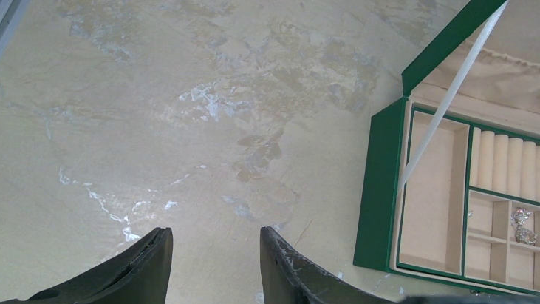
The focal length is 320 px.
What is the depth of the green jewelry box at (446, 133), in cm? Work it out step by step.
True size ≈ 22.3 cm
Edge pixels: (446, 26), (446, 283)
Apparent size = 283 - 26 = 257 px
Distance = focal length · true size / apparent size = 320 · 22.3 / 257 = 27.8 cm
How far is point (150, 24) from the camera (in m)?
0.350
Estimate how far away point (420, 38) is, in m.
0.392
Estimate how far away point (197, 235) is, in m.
0.320
